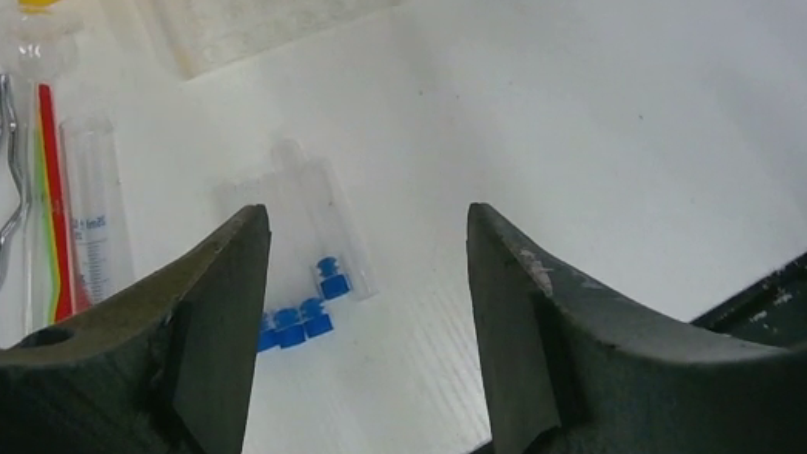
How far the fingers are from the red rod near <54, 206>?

8.4 inches

